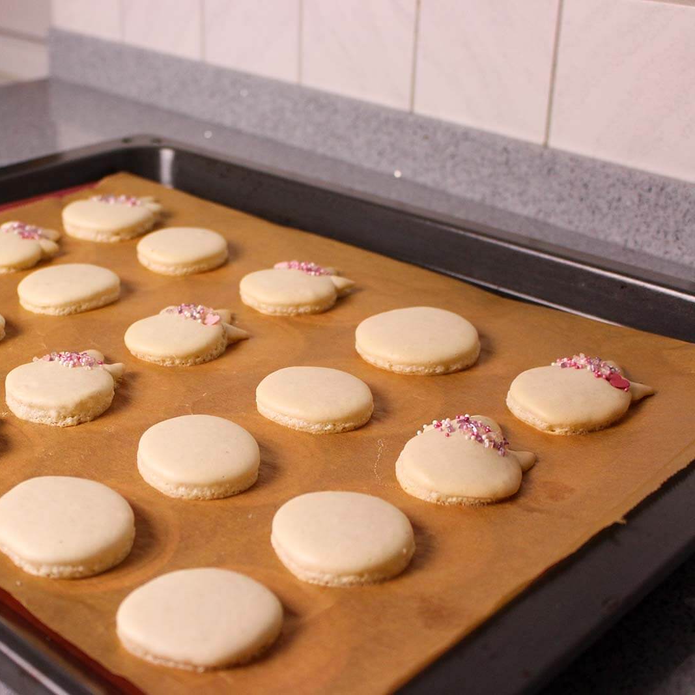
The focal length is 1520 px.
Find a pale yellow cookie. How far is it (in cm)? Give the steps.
Position in the image: (199, 619)
Endpoints: (116, 623), (281, 615)
Size in the image = √((281 - 116)² + (623 - 615)²) = 165 px
Real size ≈ 5.9 cm
Depth = focal length × real size / size in the image = 1520 × 5.9 / 165 = 54.4 cm
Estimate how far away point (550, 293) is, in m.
0.688
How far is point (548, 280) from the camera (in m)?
0.687
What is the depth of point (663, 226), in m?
0.720
